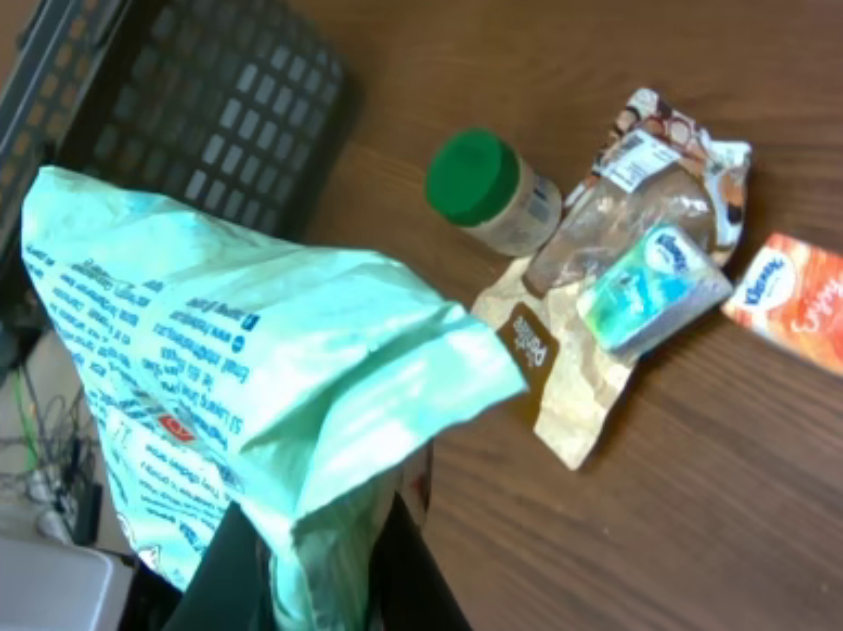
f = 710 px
* **width (the small teal pack at (x=653, y=289)):** 49 mm.
* **the small teal pack at (x=653, y=289) overall length:** 75 mm.
* **viewer distance to the small orange box at (x=828, y=304):** 351 mm.
